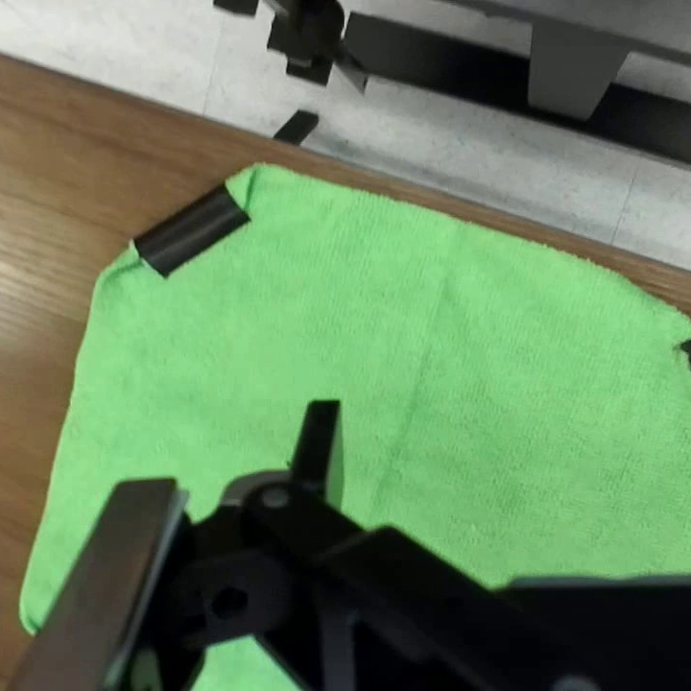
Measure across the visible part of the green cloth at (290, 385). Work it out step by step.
True span ≈ 27.2 cm
Edge pixels: (70, 404), (683, 353)
Apparent span = sqrt((683 - 70)^2 + (404 - 353)^2) = 615 px
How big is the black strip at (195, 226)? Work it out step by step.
True span ≈ 4.8 cm
Edge pixels: (145, 261), (234, 201)
Apparent span = sqrt((234 - 145)^2 + (261 - 201)^2) = 107 px
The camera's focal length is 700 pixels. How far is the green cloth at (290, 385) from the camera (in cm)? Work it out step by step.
Distance from the camera = focal length * true span / apparent span = 700 * 27.2 / 615 = 31.0 cm
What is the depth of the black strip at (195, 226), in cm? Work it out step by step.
Distance from the camera = focal length * true span / apparent span = 700 * 4.8 / 107 = 31.4 cm
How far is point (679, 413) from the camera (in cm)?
28.6
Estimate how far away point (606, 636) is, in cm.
8.4
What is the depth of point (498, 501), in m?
0.304
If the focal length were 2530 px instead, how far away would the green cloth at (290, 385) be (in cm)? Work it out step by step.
Distance from the camera = focal length * true span / apparent span = 2530 * 27.2 / 615 = 111.9 cm
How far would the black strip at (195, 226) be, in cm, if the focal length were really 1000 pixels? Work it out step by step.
Distance from the camera = focal length * true span / apparent span = 1000 * 4.8 / 107 = 44.9 cm
